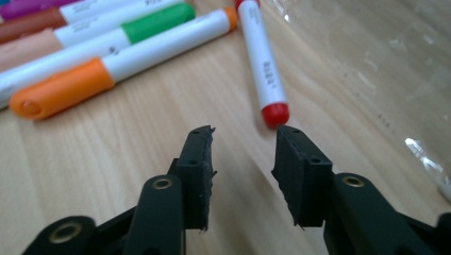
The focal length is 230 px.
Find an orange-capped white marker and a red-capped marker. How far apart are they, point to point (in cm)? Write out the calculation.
Orange-capped white marker: pixel (47, 98), depth ≈ 11.5 cm
Red-capped marker: pixel (272, 102), depth ≈ 12.4 cm
Offset in the image plane ≈ 11.5 cm
Depth offset = 12.4 − 11.5 = 0.9 cm
Straight-line distance = √(offset in the image plane² + depth offset²) = √(11.5² + 0.9²) = 11.5 cm
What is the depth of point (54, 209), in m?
0.10
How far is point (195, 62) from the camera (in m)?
0.15
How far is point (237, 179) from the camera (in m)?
0.12
